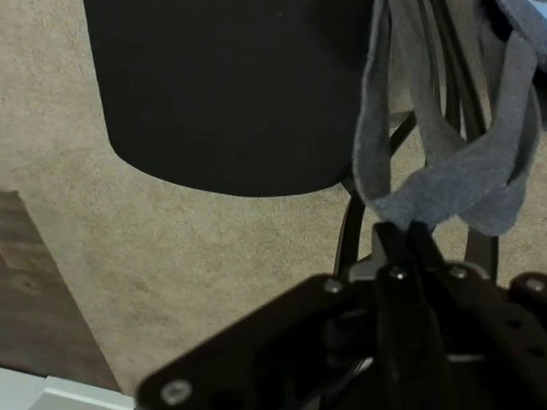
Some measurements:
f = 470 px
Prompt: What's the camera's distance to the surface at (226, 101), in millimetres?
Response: About 670 millimetres from the camera.

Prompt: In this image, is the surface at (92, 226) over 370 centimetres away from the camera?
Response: no

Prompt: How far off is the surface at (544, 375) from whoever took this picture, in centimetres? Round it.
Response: 8 centimetres or so.

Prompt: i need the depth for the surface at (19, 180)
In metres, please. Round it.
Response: Close to 1.75 metres.

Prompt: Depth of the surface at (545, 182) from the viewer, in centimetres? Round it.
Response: It's 101 centimetres away.

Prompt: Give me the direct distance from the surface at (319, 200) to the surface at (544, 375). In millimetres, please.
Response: Estimated: 1214 millimetres.

